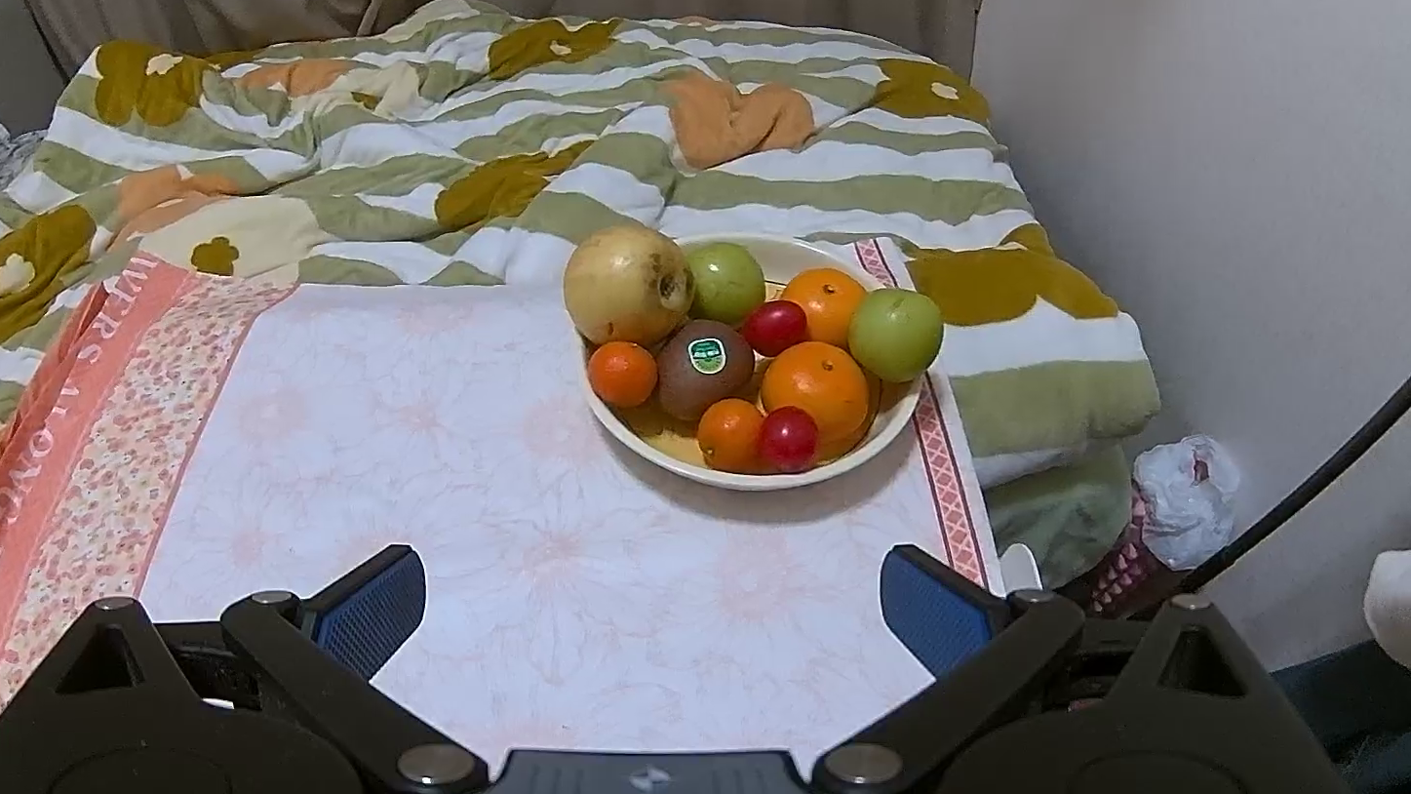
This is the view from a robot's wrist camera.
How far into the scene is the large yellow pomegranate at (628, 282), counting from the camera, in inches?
14.8 in

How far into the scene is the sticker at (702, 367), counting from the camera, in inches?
15.0 in

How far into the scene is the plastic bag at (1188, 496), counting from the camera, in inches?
25.4 in

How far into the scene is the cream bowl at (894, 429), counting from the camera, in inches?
14.2 in

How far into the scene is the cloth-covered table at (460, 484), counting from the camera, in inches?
15.3 in

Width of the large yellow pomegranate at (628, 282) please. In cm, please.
7.1 cm

